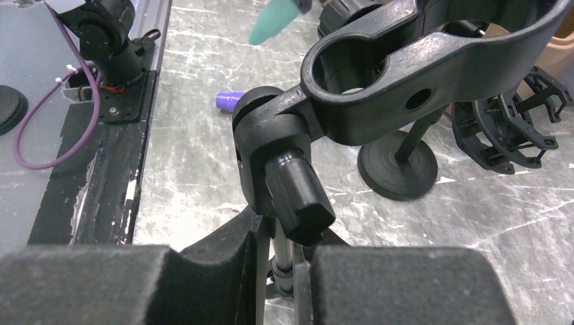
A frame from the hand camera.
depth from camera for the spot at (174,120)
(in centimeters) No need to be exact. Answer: Approximately 46 cm.
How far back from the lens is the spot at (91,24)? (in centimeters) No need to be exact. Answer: It's roughly 38 cm from the lens.
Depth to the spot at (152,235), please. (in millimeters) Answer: 365 mm from the camera.
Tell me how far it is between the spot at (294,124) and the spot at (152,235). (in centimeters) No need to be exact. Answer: Best guess: 36 cm.
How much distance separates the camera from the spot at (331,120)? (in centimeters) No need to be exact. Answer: Approximately 7 cm.
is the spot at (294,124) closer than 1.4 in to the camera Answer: no
